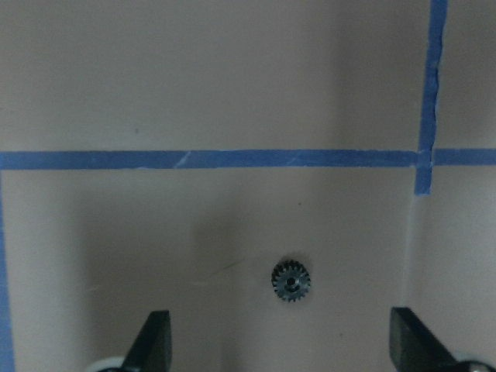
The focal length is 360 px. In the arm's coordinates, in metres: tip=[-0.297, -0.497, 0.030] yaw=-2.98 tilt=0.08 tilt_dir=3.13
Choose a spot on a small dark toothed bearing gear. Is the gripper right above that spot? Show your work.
Small dark toothed bearing gear: at (291, 280)
Where the gripper would land: (265, 273)
Error right in the image ≈ 0.014 m
Error up in the image ≈ -0.004 m
Image right, in the arm's axes = (cos(yaw), sin(yaw)) = (cos(-2.98), sin(-2.98)) = (-0.987, -0.161)
Image up, in the arm's axes = (-sin(yaw), cos(yaw)) = (0.161, -0.987)
Move = error right × image right + error up × image up = 0.014 × (-0.987, -0.161) + (-0.004) × (0.161, -0.987) = (-0.014, 0.002) m
New position = tip + move = (-0.297, -0.497) + (-0.014, 0.002) = (-0.311, -0.495) m
Distance to move = √((-0.014)² + 0.002²) = 0.014 m
Lined up (within 0.02 m)? 0.014 < 0.02, so yes
